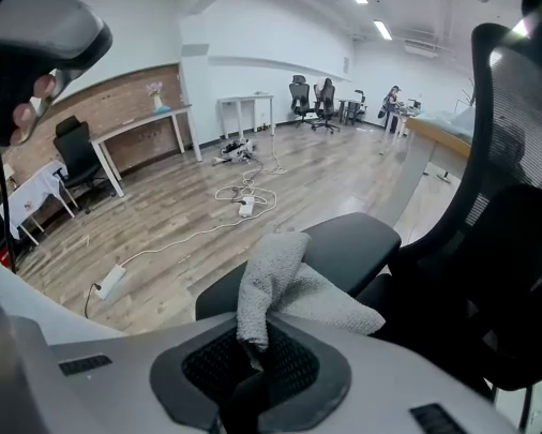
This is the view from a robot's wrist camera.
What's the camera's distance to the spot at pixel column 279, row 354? 7.5 centimeters
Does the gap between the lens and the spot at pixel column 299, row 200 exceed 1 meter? yes
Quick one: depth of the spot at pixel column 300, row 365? 5.9 centimeters
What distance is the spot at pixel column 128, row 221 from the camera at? 117.5 centimeters
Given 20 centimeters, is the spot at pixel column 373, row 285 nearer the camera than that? no
